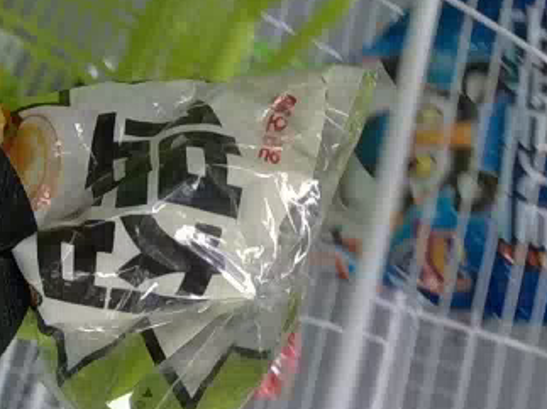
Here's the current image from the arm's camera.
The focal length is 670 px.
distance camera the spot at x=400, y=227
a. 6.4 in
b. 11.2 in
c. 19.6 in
c

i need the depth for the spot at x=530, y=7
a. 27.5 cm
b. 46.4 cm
b

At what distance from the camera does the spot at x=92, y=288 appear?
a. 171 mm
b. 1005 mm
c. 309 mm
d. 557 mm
a

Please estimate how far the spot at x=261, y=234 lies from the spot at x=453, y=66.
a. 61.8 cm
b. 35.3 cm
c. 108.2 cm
b

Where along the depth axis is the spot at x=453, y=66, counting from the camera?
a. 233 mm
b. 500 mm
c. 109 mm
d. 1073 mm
b

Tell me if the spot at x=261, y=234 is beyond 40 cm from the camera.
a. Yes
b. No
b

